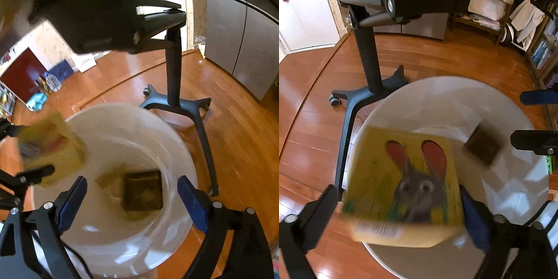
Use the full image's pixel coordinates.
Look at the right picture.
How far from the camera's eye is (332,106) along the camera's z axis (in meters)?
0.77

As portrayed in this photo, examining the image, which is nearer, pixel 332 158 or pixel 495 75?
pixel 332 158

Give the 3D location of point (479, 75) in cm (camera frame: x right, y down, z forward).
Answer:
(42.8, -43.4, 94.6)

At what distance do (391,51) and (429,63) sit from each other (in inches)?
10.53

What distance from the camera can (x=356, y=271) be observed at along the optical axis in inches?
20.49

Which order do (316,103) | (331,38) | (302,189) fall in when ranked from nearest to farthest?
1. (302,189)
2. (316,103)
3. (331,38)

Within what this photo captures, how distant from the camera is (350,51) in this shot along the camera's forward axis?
946 millimetres

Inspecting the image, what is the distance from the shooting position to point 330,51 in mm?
968

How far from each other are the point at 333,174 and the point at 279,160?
0.42 meters

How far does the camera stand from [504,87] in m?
0.94

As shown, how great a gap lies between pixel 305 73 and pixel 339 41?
0.39m

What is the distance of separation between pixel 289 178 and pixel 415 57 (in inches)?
42.42

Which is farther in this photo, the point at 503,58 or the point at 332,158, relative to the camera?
the point at 503,58

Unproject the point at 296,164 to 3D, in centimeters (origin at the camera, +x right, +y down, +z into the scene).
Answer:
(-65.5, 13.1, 64.2)

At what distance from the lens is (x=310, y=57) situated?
0.97 m

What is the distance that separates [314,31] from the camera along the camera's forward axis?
2.863ft

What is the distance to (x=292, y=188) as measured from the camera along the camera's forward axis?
0.61 m
